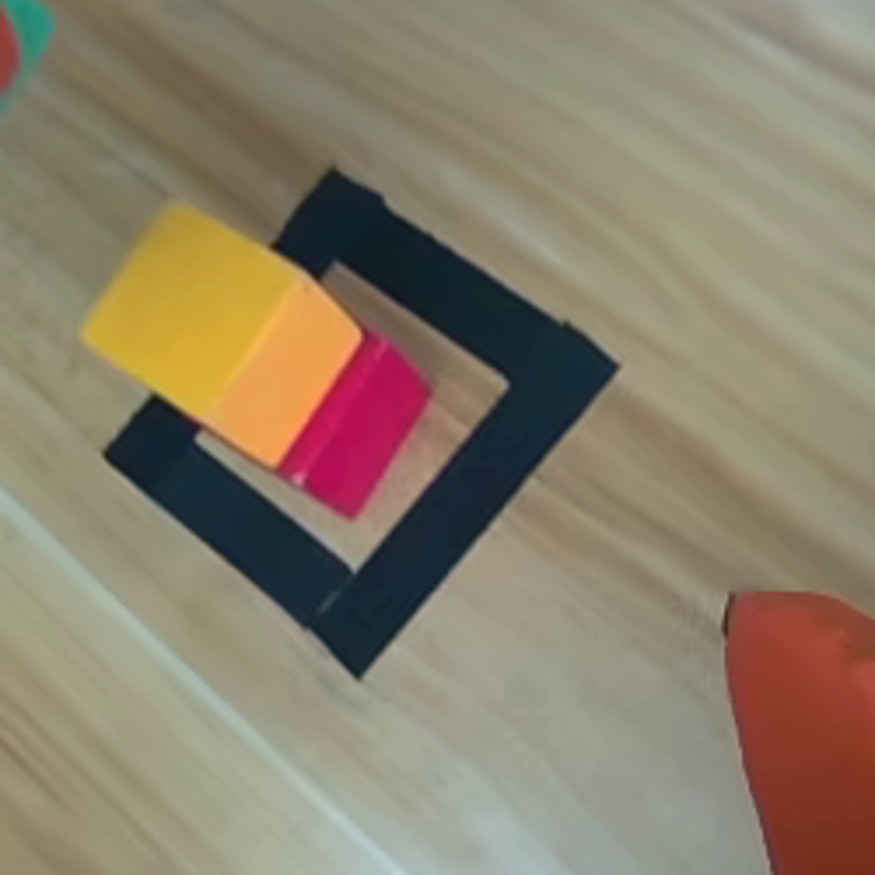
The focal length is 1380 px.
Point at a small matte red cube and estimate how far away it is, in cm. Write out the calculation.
Position in the image: (344, 449)
Edge pixels: (317, 495), (404, 360)
Apparent span = √((404 − 317)² + (495 − 360)²) = 161 px
True span ≈ 3.9 cm
Depth = focal length × true span / apparent span = 1380 × 3.9 / 161 = 33.4 cm
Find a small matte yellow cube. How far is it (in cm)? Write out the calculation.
Position in the image: (204, 316)
Edge pixels: (127, 264), (323, 395)
Apparent span = √((323 − 127)² + (395 − 264)²) = 236 px
True span ≈ 5.2 cm
Depth = focal length × true span / apparent span = 1380 × 5.2 / 236 = 30.4 cm
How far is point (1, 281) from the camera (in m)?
0.41
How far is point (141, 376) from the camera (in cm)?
29.6
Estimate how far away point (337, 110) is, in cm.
38.5
